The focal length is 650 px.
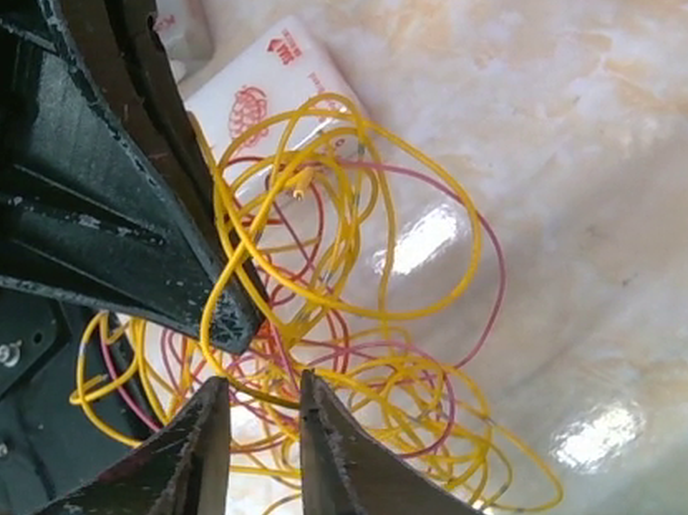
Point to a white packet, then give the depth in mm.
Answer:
(276, 78), 299 mm

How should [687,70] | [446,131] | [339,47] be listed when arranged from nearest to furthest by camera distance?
[687,70] → [446,131] → [339,47]

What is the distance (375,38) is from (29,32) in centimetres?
21.5

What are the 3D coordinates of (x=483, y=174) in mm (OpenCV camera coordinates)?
(56, -33, 276)

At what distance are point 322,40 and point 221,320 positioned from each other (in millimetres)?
211

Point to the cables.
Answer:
(363,297)

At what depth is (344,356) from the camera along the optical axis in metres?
0.268

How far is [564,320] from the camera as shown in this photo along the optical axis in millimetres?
245

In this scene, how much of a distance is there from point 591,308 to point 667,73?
9.3 cm

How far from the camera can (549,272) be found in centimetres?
25.3

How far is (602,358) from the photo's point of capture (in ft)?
0.774

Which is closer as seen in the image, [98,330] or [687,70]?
[687,70]

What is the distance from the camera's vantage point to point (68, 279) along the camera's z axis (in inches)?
6.31

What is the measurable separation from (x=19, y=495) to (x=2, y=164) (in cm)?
24.4

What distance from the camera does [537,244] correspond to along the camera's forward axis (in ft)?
0.845

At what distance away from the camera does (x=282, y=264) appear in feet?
0.985

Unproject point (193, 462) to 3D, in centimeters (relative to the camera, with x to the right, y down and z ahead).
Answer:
(-2.2, 3.0, 9.2)

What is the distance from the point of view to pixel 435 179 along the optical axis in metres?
0.283

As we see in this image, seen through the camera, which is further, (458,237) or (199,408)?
(458,237)
